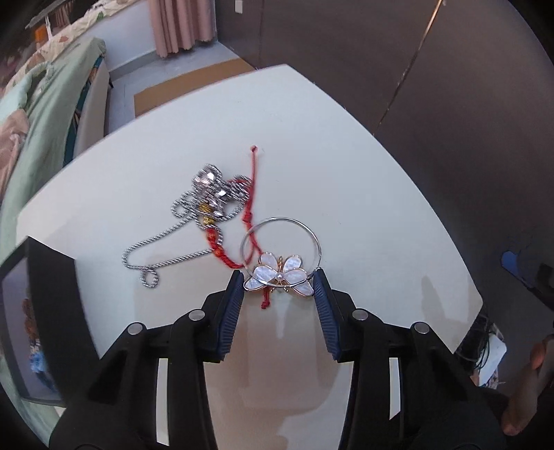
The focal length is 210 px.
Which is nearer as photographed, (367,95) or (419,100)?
(419,100)

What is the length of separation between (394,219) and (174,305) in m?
0.178

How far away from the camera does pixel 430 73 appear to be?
29.8cm

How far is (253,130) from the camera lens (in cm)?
18.3

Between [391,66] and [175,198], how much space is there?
577 mm

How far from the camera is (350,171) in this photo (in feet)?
0.561

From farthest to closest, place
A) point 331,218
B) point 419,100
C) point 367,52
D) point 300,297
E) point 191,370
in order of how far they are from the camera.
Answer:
point 367,52 → point 419,100 → point 331,218 → point 300,297 → point 191,370

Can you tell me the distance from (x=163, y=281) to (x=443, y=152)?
58.7cm

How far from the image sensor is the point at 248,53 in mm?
933

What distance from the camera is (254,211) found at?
0.154 metres

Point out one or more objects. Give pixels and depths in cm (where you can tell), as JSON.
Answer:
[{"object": "red cord bracelet", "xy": [249, 208]}, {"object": "white table", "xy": [364, 180], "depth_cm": 16.9}, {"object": "black jewelry box", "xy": [31, 312]}, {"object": "silver rope chain", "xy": [180, 225]}, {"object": "pearly butterfly charm", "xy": [279, 272], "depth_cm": 13.6}]

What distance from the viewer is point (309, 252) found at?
0.144 metres

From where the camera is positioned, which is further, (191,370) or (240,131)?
(240,131)

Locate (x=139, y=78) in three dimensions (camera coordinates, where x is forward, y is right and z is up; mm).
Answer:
(947, -919, 956)

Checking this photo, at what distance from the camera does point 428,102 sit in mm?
350

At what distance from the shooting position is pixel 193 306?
12.6 centimetres

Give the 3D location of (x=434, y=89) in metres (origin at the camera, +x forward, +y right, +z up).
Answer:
(0.315, 0.360, 0.303)

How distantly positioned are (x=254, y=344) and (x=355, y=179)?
147mm
